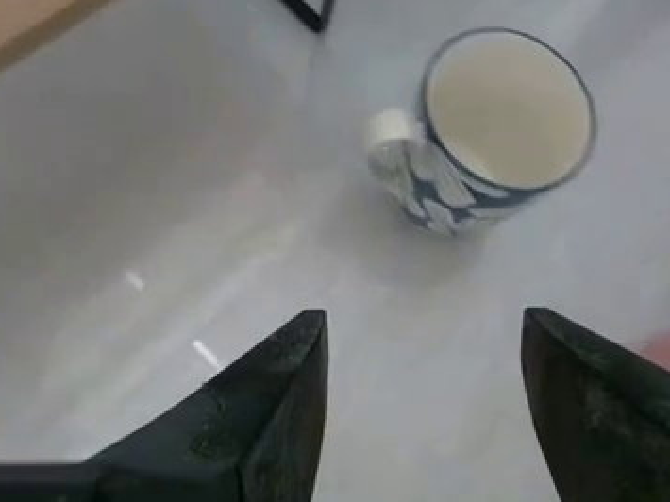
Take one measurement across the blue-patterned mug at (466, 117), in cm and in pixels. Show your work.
Real size ≈ 7.5 cm
Endpoints: (425, 76), (543, 193)
Size in pixels = √((543 − 425)² + (193 − 76)²) = 166 px
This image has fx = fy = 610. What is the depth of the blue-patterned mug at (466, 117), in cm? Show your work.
Distance from the camera = focal length × real size / size in pixels = 610 × 7.5 / 166 = 27.6 cm
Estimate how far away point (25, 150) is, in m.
0.339
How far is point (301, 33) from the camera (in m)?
0.395
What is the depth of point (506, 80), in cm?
29.0
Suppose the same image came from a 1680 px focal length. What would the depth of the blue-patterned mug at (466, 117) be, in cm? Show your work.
Distance from the camera = focal length × real size / size in pixels = 1680 × 7.5 / 166 = 75.9 cm
